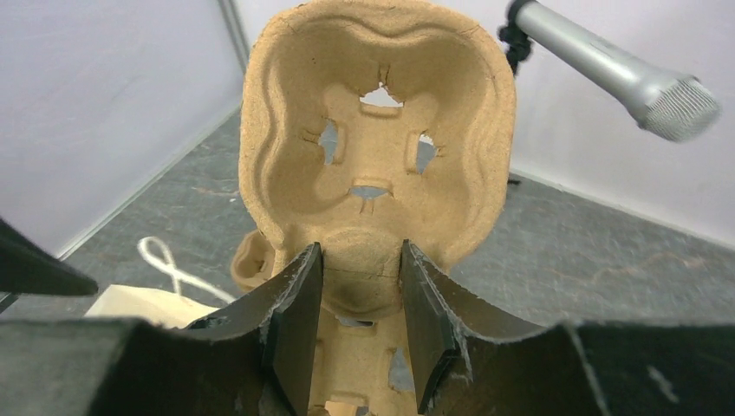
The distance from the camera to pixel x=111, y=59 is 69 cm.
Pixel x=206, y=145 lies at roughly 84 cm from the camera.
From the viewpoint of this photo, pixel x=661, y=236 is 64 cm away.
Of the two, pixel x=655, y=395 and pixel x=268, y=211, the farther is pixel x=268, y=211.
The distance from the camera to pixel x=350, y=349 is 19 cm.
The Euclidean distance from pixel x=206, y=145 to pixel x=661, y=236 measures 91 cm.
